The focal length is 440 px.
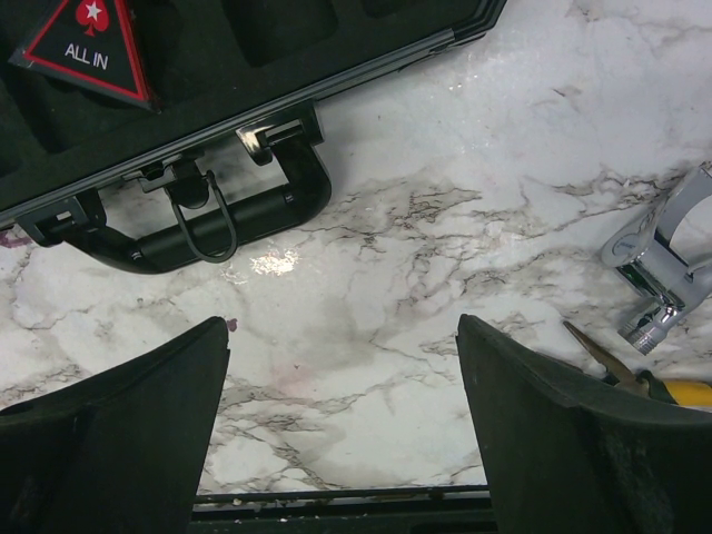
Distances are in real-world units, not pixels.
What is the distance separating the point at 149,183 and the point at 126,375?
0.430 ft

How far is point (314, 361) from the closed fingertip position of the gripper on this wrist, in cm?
14.4

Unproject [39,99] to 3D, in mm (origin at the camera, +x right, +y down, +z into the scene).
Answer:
(-146, -78, 196)

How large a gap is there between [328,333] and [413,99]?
147 mm

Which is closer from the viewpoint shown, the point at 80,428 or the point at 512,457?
the point at 80,428

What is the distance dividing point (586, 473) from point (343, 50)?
0.17 metres

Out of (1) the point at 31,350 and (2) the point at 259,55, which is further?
(1) the point at 31,350

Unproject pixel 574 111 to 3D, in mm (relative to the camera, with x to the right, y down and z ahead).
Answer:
(113, -83, 227)

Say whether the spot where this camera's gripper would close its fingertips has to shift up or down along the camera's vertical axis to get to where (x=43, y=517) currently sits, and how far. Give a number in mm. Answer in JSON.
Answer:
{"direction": "down", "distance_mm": 18}

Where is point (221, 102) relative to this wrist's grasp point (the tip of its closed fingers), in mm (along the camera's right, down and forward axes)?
(-53, -90, 35)

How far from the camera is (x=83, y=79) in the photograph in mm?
185

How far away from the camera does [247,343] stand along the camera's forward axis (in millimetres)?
284

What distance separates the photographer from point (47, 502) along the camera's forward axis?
0.06m

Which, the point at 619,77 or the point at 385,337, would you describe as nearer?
the point at 619,77

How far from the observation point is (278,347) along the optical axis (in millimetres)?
283

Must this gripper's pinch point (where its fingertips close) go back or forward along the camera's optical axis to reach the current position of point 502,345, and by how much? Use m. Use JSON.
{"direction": "back", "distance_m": 0.040}

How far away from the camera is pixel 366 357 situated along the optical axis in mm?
282

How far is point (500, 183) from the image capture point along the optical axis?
241 millimetres

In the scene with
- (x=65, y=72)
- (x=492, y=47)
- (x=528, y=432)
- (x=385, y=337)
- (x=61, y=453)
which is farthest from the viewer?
(x=385, y=337)

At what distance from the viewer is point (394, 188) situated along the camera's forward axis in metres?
0.25

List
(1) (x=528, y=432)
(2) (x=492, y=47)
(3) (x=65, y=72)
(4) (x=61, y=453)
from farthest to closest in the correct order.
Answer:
1. (2) (x=492, y=47)
2. (3) (x=65, y=72)
3. (1) (x=528, y=432)
4. (4) (x=61, y=453)

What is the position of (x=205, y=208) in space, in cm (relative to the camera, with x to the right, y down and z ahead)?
(-8.8, -3.5, 24.7)

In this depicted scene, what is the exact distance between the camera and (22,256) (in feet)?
0.89

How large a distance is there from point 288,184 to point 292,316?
0.09 m

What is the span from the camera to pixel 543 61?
8.67 inches

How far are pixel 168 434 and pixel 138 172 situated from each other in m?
0.14

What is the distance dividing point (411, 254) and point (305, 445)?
0.16 meters
